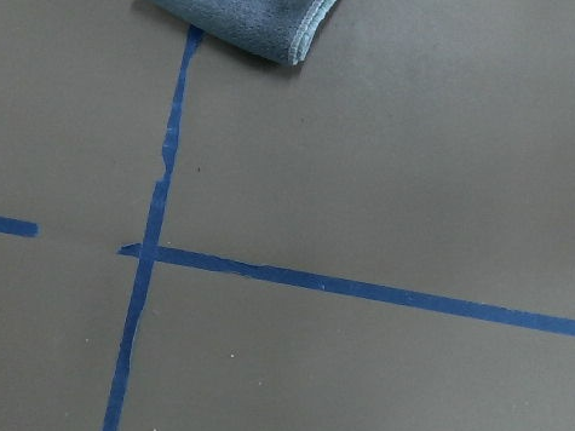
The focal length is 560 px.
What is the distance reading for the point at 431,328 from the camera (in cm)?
34.5

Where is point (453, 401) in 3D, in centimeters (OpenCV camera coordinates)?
(10.3, 11.5, 34.0)

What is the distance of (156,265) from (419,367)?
0.177 m

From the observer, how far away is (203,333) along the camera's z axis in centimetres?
35.3

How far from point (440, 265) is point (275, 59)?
0.166 meters

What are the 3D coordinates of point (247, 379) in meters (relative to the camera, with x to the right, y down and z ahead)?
(-0.025, 0.102, 0.349)

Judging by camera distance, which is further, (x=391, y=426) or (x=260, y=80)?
(x=260, y=80)

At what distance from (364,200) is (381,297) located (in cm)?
6.2

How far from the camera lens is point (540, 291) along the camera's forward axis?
34.3 centimetres

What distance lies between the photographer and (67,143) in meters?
0.369

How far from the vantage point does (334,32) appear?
36.5 centimetres

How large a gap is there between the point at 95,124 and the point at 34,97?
44 mm

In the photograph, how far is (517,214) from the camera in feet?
1.141

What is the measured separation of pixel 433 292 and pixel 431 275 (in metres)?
0.011

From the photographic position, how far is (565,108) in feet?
1.155

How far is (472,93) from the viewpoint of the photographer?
35.6cm

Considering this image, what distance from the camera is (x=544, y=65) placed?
1.165ft

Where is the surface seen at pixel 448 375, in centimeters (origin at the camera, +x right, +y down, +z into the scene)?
(10.0, 10.0, 34.2)

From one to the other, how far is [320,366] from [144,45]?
0.236m
